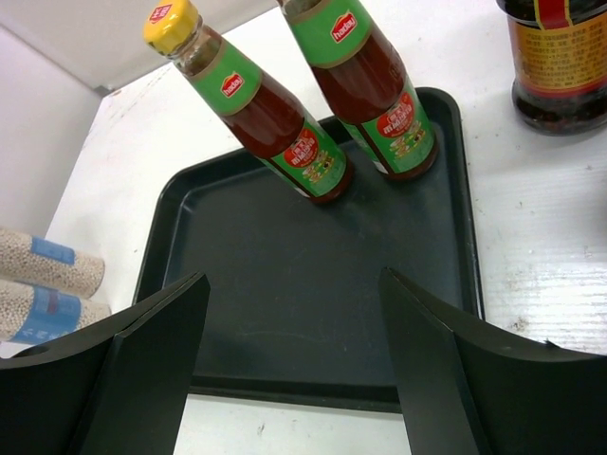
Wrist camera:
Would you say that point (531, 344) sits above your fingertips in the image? No.
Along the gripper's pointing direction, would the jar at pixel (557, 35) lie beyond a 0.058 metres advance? Yes.
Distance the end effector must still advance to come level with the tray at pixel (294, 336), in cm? Around 4.7 centimetres to go.
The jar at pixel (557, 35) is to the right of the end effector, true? Yes.
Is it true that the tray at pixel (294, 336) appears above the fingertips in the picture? No.
